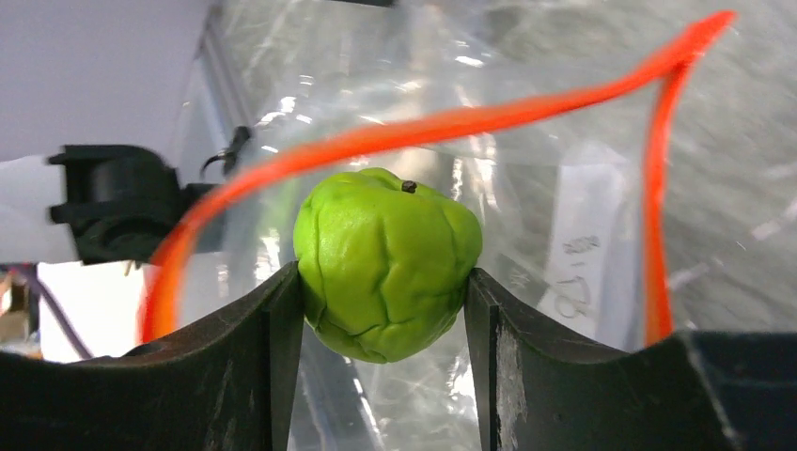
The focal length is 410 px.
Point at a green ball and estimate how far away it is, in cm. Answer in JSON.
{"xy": [385, 237], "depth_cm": 11.8}
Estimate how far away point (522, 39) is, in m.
0.19
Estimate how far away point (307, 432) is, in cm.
33.9
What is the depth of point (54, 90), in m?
0.49
